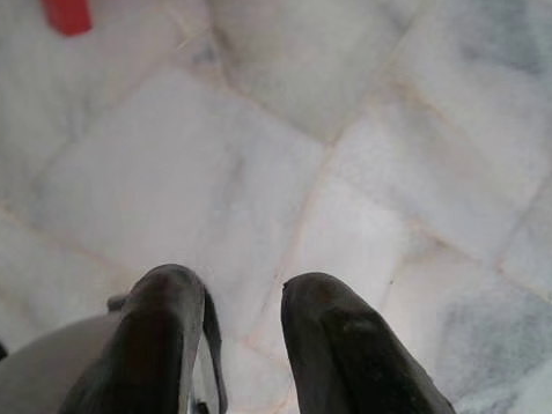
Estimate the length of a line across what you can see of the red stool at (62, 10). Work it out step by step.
True span ~ 5.6 cm
Edge pixels: (46, 13), (89, 7)
Span in pixels = sqrt((89 - 46)**2 + (13 - 7)**2) = 43 px
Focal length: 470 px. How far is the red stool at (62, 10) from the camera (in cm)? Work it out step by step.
Distance = focal length * true span / span in pixels = 470 * 5.6 / 43 = 61.2 cm
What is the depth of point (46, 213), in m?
0.63
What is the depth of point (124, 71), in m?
0.64
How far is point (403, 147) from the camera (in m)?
0.65
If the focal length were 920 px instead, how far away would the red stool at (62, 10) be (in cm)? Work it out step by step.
Distance = focal length * true span / span in pixels = 920 * 5.6 / 43 = 119.8 cm
